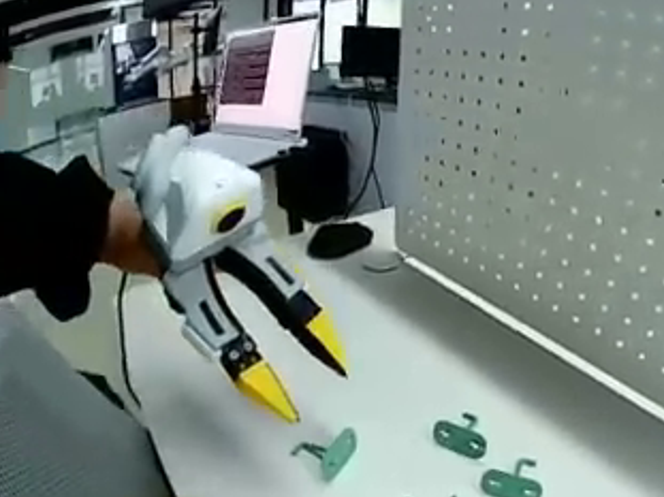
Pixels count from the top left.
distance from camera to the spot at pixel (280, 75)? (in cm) Around 82.4 cm
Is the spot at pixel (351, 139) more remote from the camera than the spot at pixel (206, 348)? Yep
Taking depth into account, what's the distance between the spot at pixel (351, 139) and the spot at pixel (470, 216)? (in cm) Around 245.1 cm
